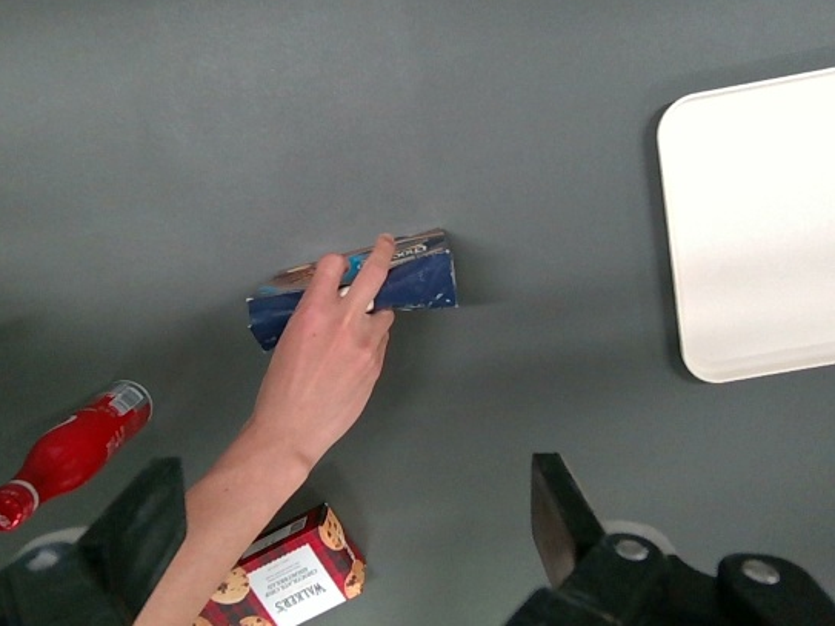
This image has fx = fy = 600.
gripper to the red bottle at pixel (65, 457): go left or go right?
Going by the photo, left.
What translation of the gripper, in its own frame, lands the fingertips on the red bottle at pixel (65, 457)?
It's 0.230 m to the left, 0.133 m down and 0.254 m forward in the gripper's frame.
